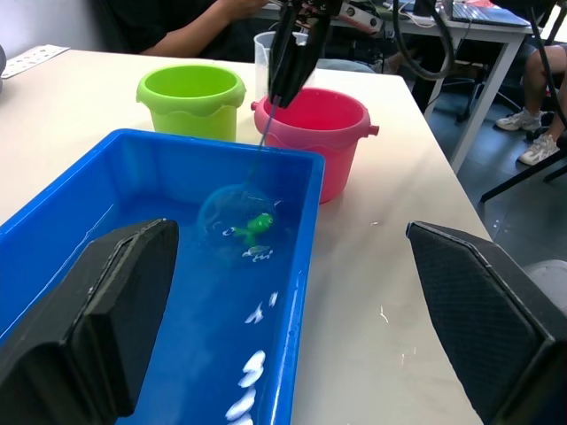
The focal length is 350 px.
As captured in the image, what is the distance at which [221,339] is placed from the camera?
0.722 feet

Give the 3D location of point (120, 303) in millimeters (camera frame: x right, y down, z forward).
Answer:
(-28, 16, 60)

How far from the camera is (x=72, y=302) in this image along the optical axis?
0.057m

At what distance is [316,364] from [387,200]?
0.681 ft

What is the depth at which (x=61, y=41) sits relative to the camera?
77.2 centimetres

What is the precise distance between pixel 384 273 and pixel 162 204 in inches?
8.17

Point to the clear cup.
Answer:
(267, 57)

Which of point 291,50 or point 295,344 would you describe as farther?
point 291,50

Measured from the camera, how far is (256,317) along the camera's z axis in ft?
0.773

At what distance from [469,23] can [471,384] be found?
1.302 meters

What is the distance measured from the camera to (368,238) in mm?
320

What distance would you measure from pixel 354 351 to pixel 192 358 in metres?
0.103

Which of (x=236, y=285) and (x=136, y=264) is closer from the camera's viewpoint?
(x=136, y=264)

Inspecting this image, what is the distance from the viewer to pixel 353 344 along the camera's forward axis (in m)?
0.230

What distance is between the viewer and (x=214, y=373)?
20.3cm

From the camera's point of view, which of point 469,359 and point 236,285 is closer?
point 469,359

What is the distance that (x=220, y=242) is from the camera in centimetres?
28.7

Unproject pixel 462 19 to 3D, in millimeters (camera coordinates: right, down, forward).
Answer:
(566, -597, 1083)
